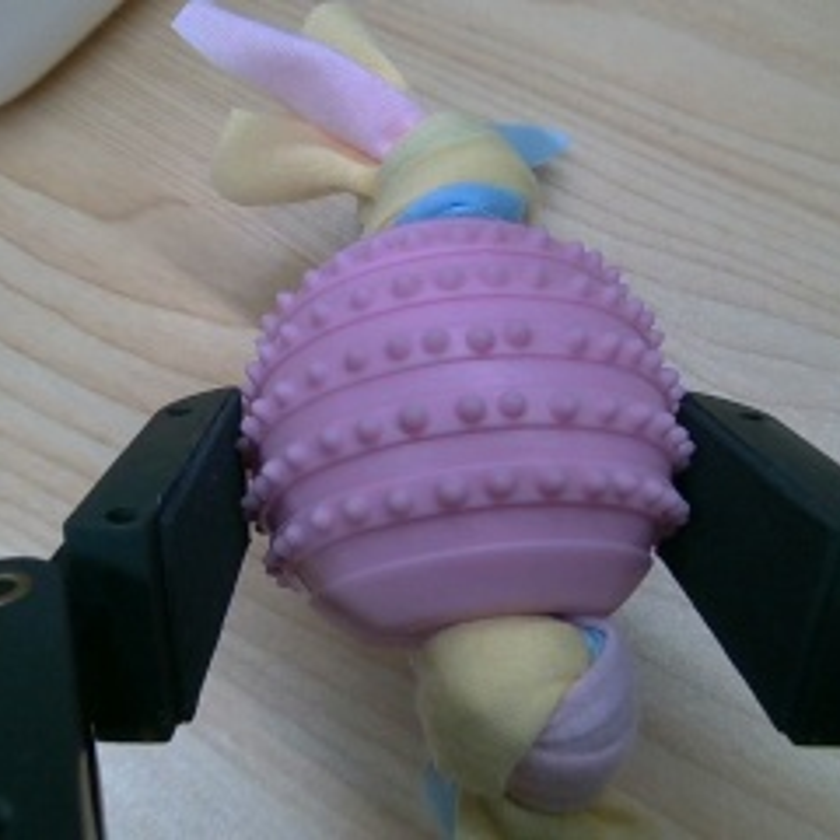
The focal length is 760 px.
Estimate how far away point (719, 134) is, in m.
0.166
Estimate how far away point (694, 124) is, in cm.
16.7
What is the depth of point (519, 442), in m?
0.076
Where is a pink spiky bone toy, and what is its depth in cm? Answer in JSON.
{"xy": [470, 442], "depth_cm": 7.6}
